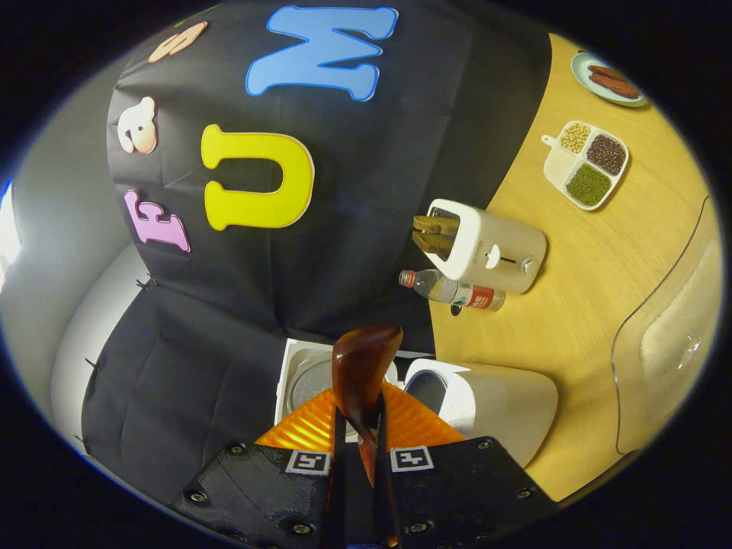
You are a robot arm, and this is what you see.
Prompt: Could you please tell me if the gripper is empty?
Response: No, it is holding a glossy brown utensil.

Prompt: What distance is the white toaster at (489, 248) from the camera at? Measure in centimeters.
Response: ~33.9 cm

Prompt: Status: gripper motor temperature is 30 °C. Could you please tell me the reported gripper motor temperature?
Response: The gripper motor temperature is 30 °C.

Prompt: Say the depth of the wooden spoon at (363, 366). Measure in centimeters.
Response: ~8.9 cm

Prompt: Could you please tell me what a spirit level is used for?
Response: A spirit level is used to check whether a surface is perfectly horizontal or vertical.

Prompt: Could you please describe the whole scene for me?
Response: A gripper with orange pads holds a glossy brown wooden utensil near a light wooden table. On the table are a white toaster with brown slices in it, a plastic bottle, another white container, a divided dish of grains or beans, and a pale plate of reddish-brown food. Behind them hangs a black cloth decorated with large colourful letters.

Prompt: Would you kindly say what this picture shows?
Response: It shows a gripper's view of a tabletop with a toaster, a bottle and dishes of food, beside a black cloth with colourful letters on it.

